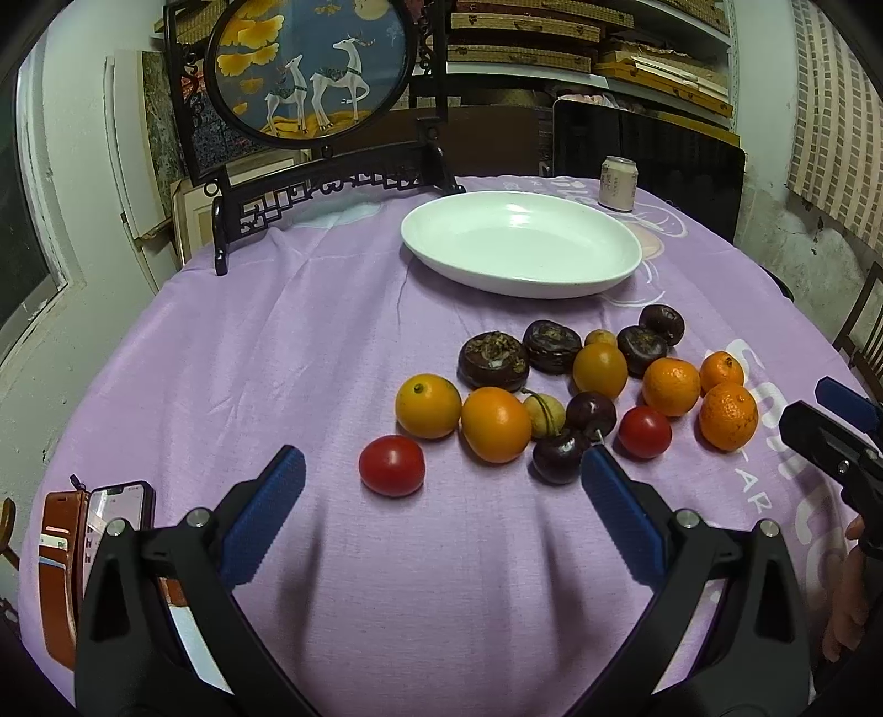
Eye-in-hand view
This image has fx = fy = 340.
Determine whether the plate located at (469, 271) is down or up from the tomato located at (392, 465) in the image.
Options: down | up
up
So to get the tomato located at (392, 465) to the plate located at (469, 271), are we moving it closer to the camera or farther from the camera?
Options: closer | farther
farther
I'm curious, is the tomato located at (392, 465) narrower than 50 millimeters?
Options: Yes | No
Yes
